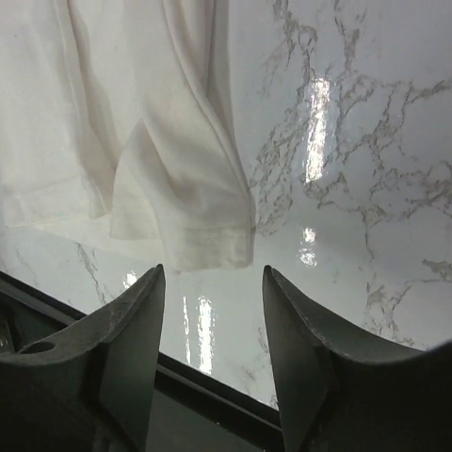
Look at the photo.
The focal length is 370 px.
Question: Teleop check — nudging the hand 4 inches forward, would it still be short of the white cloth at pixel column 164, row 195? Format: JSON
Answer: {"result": false}

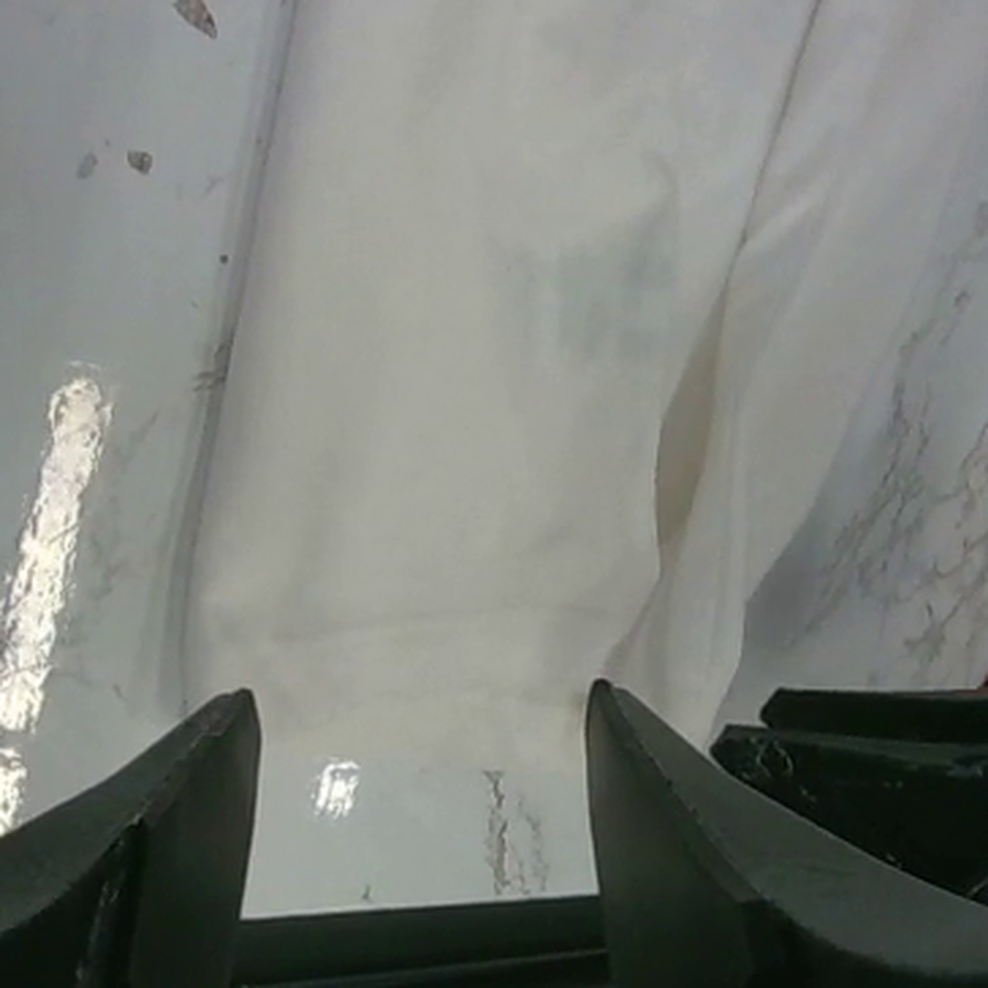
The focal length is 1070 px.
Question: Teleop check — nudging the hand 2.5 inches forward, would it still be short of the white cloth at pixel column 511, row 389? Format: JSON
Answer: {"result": true}

